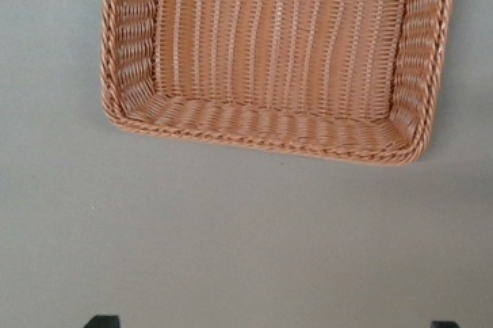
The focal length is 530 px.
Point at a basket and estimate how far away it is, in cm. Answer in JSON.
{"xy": [272, 23], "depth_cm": 58.1}
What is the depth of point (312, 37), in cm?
58.2
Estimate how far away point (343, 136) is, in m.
0.576
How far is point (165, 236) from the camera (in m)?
0.634
